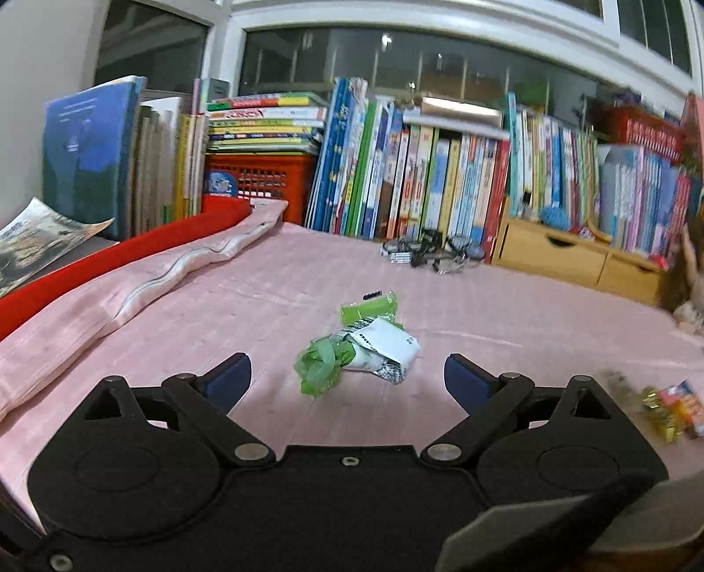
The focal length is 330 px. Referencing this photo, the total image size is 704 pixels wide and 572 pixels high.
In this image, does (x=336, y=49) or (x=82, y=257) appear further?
(x=336, y=49)

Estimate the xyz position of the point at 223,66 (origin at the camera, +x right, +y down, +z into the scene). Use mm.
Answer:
(-359, -602, 746)

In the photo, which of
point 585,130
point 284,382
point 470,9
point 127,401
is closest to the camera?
point 127,401

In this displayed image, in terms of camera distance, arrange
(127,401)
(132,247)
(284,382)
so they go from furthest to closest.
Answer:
(132,247) → (284,382) → (127,401)

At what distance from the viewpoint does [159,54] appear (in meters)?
0.558

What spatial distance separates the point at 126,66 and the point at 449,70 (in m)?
0.796

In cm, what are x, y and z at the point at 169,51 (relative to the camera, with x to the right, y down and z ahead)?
(-45.0, -56.4, 58.2)

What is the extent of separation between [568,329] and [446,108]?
44.4 cm

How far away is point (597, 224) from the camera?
21.67 inches

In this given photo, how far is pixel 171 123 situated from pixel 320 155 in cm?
28.1

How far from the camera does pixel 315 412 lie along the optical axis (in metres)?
0.203

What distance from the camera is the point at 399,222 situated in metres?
0.629

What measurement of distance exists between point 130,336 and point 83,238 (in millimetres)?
149

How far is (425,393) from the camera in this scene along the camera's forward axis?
0.231 m

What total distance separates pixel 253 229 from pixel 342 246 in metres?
0.148

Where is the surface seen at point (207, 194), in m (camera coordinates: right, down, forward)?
(-0.293, -0.172, 0.619)

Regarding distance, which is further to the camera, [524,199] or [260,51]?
[260,51]

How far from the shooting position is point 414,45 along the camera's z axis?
2.312ft

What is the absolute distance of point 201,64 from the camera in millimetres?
703

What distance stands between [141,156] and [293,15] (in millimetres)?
604

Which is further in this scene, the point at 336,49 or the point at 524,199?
the point at 336,49

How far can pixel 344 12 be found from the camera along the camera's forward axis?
2.071 ft

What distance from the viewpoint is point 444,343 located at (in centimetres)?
29.7
